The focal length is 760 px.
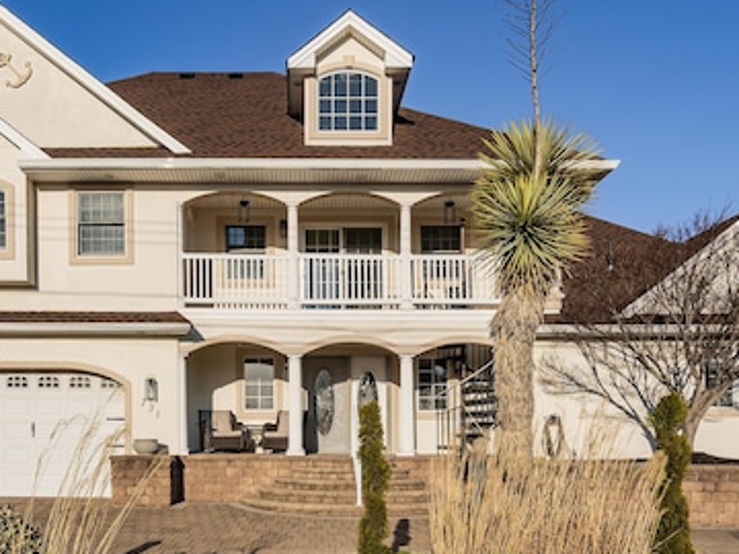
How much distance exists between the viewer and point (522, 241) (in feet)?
32.3

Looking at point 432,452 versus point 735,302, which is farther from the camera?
point 432,452

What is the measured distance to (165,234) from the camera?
1514cm

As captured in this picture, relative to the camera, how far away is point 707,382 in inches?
525

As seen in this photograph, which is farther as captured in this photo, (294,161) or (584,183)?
(294,161)

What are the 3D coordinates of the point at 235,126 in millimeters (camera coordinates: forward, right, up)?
(16903, -2967, 3299)

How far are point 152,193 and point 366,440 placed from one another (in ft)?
32.6

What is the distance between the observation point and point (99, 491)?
13.3 meters

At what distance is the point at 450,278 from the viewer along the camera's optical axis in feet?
51.4

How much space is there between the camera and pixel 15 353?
14.2 metres

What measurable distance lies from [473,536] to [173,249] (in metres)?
11.2

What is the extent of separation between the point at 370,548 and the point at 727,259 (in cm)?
957

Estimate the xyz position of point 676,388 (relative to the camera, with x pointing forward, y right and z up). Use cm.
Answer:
(1397, 555, -204)

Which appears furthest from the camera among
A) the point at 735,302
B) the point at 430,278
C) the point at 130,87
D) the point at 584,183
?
the point at 130,87

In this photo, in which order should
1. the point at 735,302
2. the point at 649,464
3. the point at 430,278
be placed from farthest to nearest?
the point at 430,278, the point at 735,302, the point at 649,464

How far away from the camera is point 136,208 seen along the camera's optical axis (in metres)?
15.1

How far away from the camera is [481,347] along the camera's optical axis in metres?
16.5

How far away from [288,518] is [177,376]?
155 inches

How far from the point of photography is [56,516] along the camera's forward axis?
5.34 meters

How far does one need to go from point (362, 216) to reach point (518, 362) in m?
8.20

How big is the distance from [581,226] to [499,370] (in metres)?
2.29

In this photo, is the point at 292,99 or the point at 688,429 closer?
the point at 688,429

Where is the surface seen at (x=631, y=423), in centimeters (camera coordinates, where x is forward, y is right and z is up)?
(1523, 519, -293)
